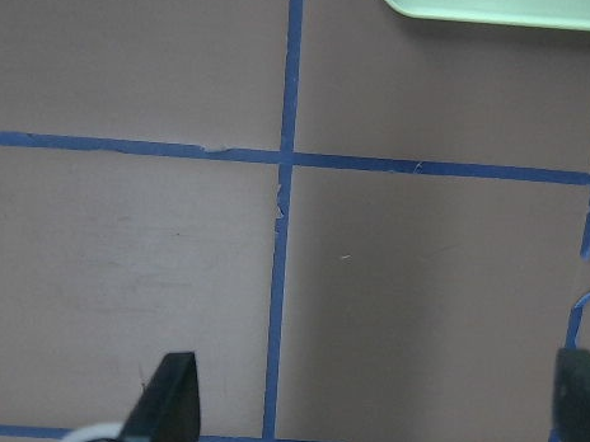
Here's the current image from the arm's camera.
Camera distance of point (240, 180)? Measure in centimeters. ~45.0 cm
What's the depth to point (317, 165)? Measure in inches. ~17.6 in
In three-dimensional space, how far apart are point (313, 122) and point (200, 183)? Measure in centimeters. ~9.6 cm
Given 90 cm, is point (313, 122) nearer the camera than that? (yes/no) yes
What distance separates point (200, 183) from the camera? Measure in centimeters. ~45.1 cm
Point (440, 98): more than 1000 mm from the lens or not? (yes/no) no
